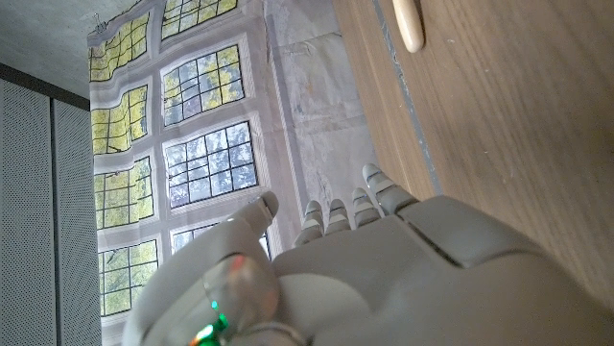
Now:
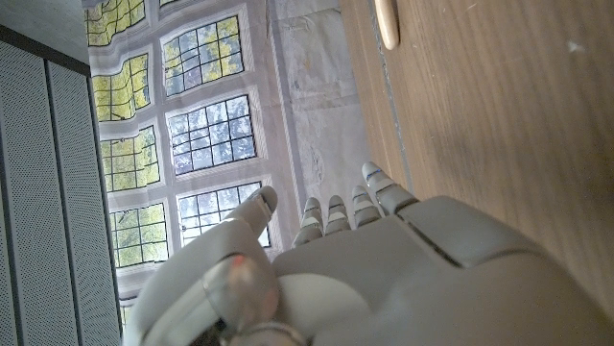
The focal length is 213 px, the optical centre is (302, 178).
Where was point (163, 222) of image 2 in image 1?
[155, 261]
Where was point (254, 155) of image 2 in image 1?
[256, 183]
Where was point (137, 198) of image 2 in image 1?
[129, 235]
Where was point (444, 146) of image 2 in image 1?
[511, 161]
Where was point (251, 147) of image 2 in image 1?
[253, 175]
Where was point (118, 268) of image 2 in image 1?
[103, 317]
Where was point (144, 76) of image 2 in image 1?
[142, 107]
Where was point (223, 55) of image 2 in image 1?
[223, 83]
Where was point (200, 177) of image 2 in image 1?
[197, 209]
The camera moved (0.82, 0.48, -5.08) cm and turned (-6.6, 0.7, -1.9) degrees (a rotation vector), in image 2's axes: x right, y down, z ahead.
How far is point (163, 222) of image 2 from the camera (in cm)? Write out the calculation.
In image 1: (155, 261)
Lens distortion: small, but non-square pixels can throw off triangulation
Estimated depth ~ 65.3 cm
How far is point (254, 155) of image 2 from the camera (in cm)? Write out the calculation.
In image 1: (256, 183)
Lens distortion: small
Without the rotation = (256, 183) rotated by (6.6, -0.7, 1.9) degrees = (253, 157)
Disparity in y = 157 - 155 = 2 px, too small to triangulate
Estimated depth ~ 58.5 cm
